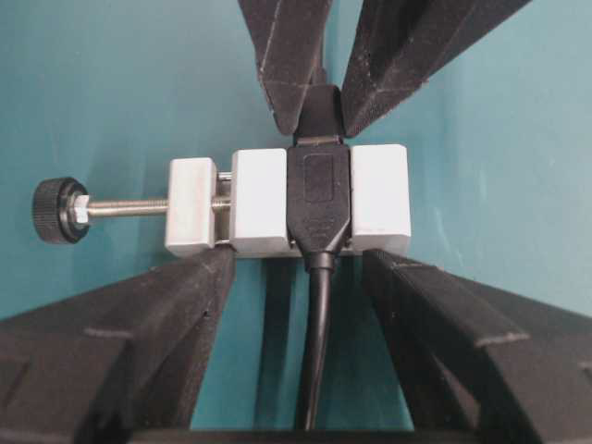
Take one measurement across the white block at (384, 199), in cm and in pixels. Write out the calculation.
True span: about 1.4 cm
Edge pixels: (352, 199), (408, 199)
Span in pixels = 408 - 352 = 56 px
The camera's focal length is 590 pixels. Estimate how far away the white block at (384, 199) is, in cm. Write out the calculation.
Depth = focal length * true span / span in pixels = 590 * 1.4 / 56 = 14.8 cm
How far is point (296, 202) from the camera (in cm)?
14.5
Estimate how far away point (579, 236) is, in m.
0.161
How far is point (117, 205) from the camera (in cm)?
16.1
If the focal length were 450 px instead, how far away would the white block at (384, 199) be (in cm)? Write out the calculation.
Depth = focal length * true span / span in pixels = 450 * 1.4 / 56 = 11.2 cm
